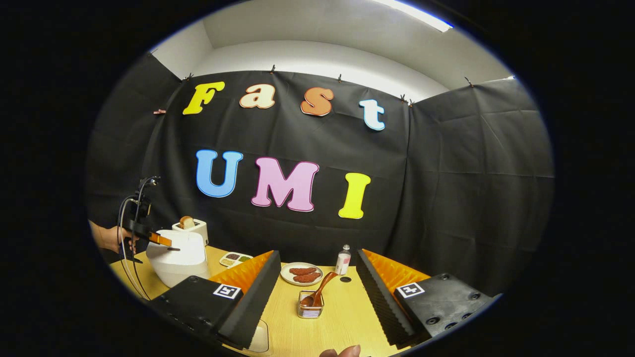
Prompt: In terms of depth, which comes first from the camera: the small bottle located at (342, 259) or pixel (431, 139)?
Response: The small bottle located at (342, 259)

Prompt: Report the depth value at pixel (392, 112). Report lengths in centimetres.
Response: 100.9 cm

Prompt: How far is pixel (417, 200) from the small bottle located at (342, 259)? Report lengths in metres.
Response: 0.628 m

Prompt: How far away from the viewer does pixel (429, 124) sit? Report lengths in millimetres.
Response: 855 mm

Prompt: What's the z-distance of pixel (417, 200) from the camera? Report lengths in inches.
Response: 34.1 in

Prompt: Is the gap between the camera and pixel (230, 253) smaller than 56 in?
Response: Yes

